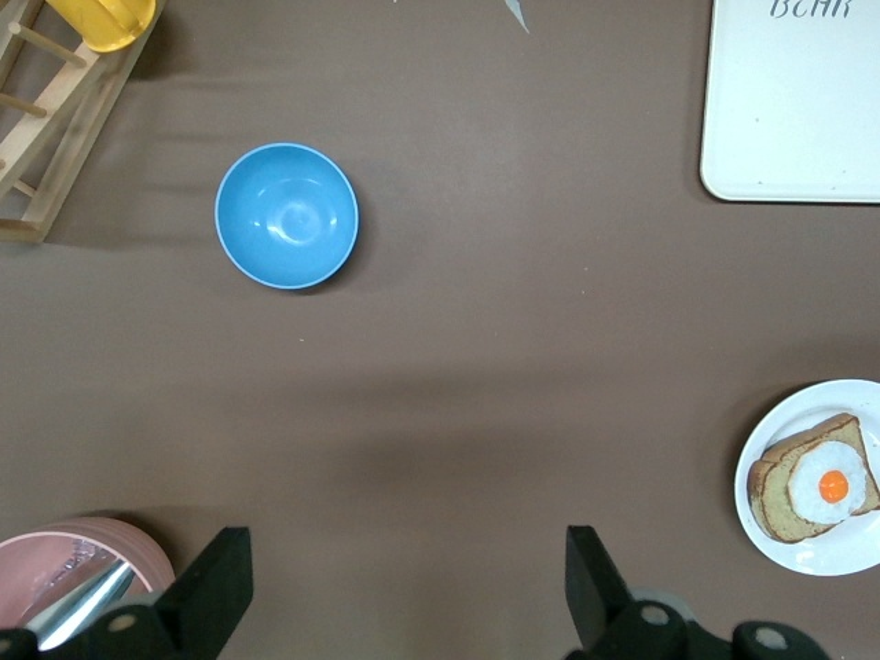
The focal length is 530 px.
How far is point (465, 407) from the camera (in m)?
0.574
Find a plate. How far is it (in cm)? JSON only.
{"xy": [847, 549], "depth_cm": 58.2}
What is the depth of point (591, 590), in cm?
12.1
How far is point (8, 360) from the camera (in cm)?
56.0
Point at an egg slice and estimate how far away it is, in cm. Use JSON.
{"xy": [829, 477], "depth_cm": 54.6}
